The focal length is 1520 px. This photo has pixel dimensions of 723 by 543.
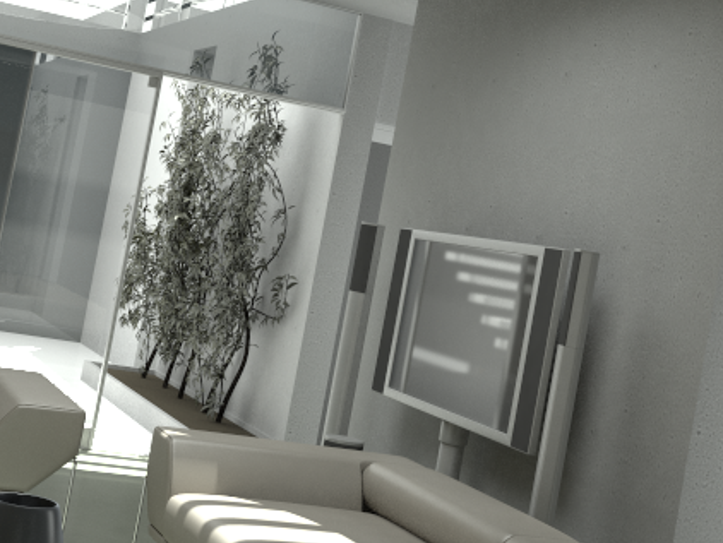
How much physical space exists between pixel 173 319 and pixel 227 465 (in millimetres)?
4707

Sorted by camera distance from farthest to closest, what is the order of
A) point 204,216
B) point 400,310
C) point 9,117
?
point 204,216, point 9,117, point 400,310

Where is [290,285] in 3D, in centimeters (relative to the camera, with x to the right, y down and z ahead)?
(-42, 8, 907)

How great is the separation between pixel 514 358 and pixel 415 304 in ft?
3.42

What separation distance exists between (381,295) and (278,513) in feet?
9.44

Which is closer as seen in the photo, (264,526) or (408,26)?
(264,526)

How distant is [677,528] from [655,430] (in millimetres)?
364

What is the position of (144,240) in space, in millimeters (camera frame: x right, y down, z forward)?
(-1476, -214, 10410)

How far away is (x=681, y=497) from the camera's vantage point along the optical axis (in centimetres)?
514

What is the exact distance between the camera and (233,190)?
9.87 metres

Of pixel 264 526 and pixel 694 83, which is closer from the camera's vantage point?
pixel 264 526

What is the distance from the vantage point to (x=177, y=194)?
400 inches

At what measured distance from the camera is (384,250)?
7904 millimetres

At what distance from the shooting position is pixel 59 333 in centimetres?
830

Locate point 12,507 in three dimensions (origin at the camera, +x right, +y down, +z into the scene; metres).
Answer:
(-0.91, 0.62, 4.05)

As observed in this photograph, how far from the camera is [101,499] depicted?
278 inches

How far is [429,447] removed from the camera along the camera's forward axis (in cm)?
702

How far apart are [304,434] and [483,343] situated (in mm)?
2917

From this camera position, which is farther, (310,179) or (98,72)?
(310,179)

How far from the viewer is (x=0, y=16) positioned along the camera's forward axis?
8.09m

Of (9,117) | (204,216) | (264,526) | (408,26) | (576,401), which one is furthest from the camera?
(204,216)

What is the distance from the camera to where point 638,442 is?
17.8 ft

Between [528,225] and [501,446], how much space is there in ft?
3.07
